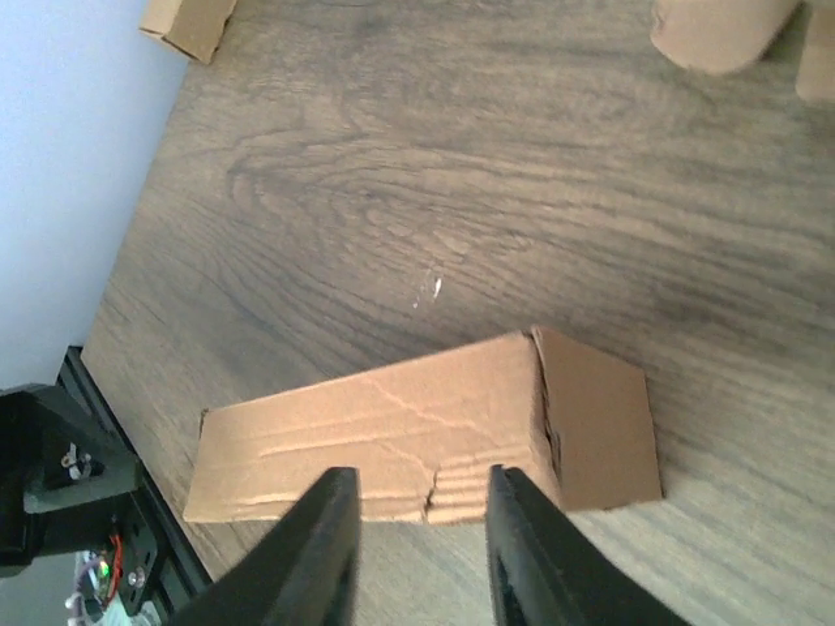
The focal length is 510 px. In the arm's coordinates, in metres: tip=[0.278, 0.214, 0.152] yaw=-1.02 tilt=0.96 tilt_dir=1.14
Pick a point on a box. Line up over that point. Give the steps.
Box: at (535, 401)
Where the gripper would land: (644, 486)
Offset right in the image: about 0.001 m
Offset up in the image: about 0.023 m
Image right, in the arm's axes = (cos(yaw), sin(yaw)) = (cos(-1.02), sin(-1.02)) = (0.523, -0.852)
Image up, in the arm's axes = (-sin(yaw), cos(yaw)) = (0.852, 0.523)
Move = offset right * image right + offset up * image up = 0.001 * (0.523, -0.852) + 0.023 * (0.852, 0.523) = (0.020, 0.011) m
Target = tip + move = (0.278, 0.214) + (0.020, 0.011) = (0.298, 0.225) m
Distance to move = sqrt(0.020^2 + 0.011^2) = 0.023 m
Lined up already (within 0.02 m)? 0.023 >= 0.02, so no
